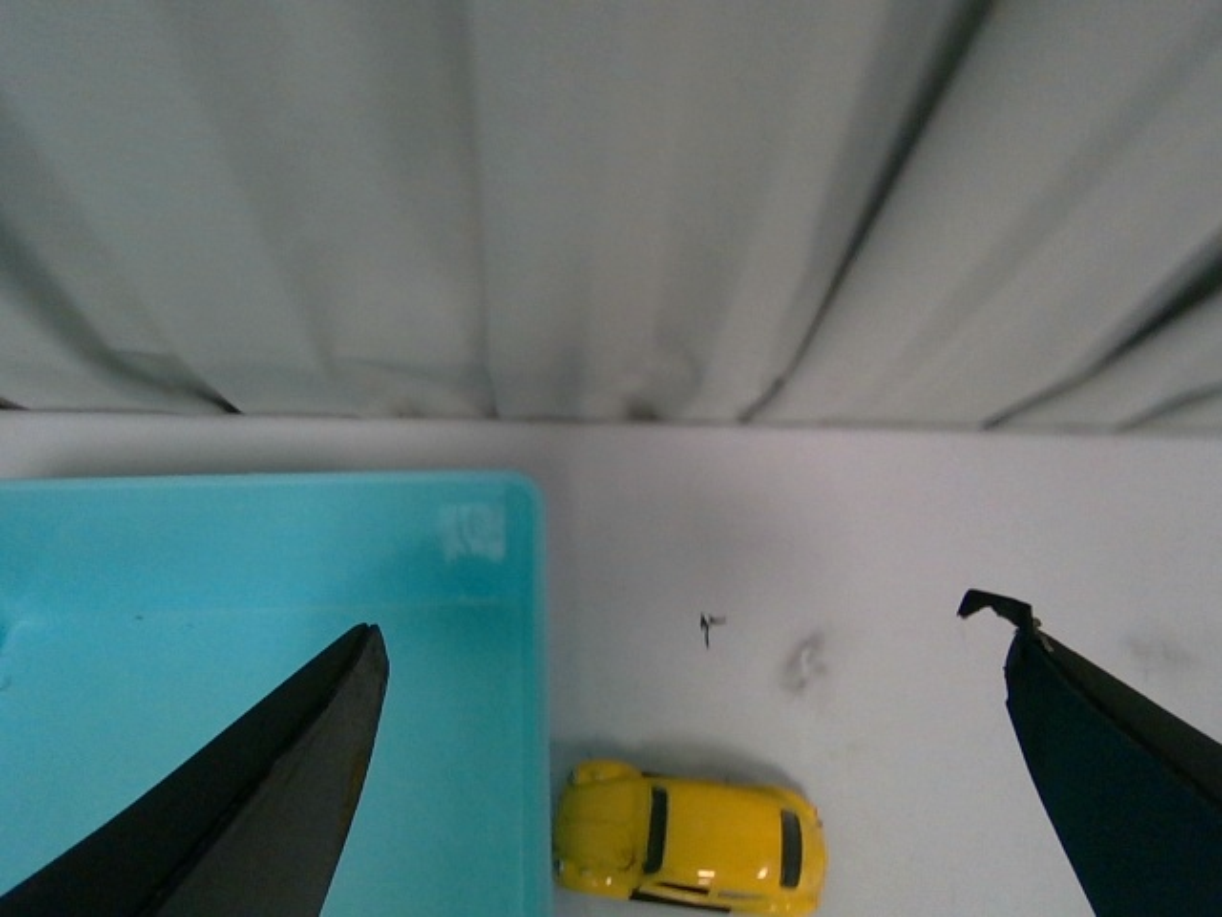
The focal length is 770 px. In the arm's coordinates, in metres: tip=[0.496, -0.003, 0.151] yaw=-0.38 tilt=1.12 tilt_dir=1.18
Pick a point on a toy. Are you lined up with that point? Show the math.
Toy: pixel (694, 858)
Where the gripper would land if lowered straight down: (597, 851)
Offset right in the image ≈ 0.033 m
Offset up in the image ≈ -0.003 m
Image right, in the arm's axes = (cos(yaw), sin(yaw)) = (cos(-0.38), sin(-0.38)) = (0.929, -0.371)
Image up, in the arm's axes = (-sin(yaw), cos(yaw)) = (0.371, 0.929)
Move = offset right × image right + offset up × image up = 0.033 × (0.929, -0.371) + (-0.003) × (0.371, 0.929) = (0.030, -0.015) m
Target = tip + move = (0.496, -0.003) + (0.030, -0.015) = (0.526, -0.018) m
Length of the move = √(0.030² + (-0.015)²) = 0.034 m
Lined up (within 0.02 m)? 0.034 ≥ 0.02, so no
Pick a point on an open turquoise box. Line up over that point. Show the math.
Open turquoise box: pixel (231, 614)
Where the gripper would land if lowered straight down: (597, 851)
Offset right in the image ≈ -0.163 m
Offset up in the image ≈ 0.092 m
Image right, in the arm's axes = (cos(yaw), sin(yaw)) = (cos(-0.38), sin(-0.38)) = (0.929, -0.371)
Image up, in the arm's axes = (-sin(yaw), cos(yaw)) = (0.371, 0.929)
Move = offset right × image right + offset up × image up = -0.163 × (0.929, -0.371) + 0.092 × (0.371, 0.929) = (-0.117, 0.146) m
Target = tip + move = (0.496, -0.003) + (-0.117, 0.146) = (0.379, 0.143) m
Length of the move = √((-0.117)² + 0.146²) = 0.187 m
Lined up to begin with (within 0.02 m)? 0.187 ≥ 0.02, so no
